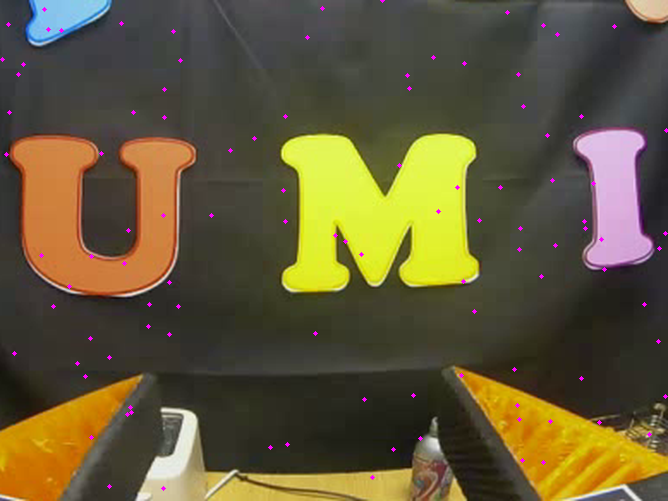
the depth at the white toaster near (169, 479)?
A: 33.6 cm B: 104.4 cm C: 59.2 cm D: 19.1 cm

C

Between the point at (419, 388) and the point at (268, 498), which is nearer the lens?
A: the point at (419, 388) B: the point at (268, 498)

B

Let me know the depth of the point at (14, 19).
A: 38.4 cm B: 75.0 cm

B

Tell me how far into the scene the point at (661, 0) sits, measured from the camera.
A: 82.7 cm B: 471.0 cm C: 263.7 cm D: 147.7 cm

A

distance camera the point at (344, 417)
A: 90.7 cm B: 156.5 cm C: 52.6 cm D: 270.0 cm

A

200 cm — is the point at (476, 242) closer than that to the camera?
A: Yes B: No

A

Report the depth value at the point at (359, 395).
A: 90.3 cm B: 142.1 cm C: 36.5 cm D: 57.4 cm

A

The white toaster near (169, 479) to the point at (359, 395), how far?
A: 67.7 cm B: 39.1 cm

B

